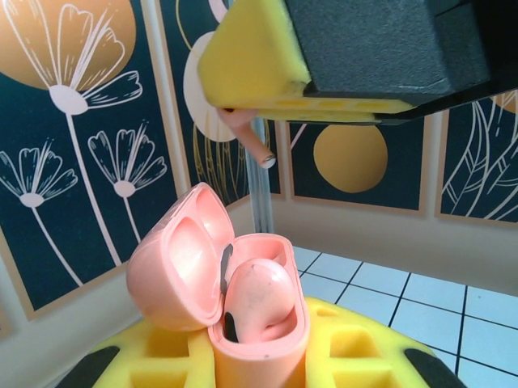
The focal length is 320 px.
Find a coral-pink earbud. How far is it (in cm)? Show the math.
Pixel: (260, 299)
Opposite edges: (225, 301), (294, 301)
Span in the image = 294 - 225 = 69 px
Real span ~ 1.6 cm
Distance from the camera = focal length * real span / span in the image = 320 * 1.6 / 69 = 7.4 cm
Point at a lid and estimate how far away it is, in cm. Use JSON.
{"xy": [198, 238], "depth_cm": 8.2}
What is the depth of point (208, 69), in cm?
9.7
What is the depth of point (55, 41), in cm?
46.6
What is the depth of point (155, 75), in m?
0.612
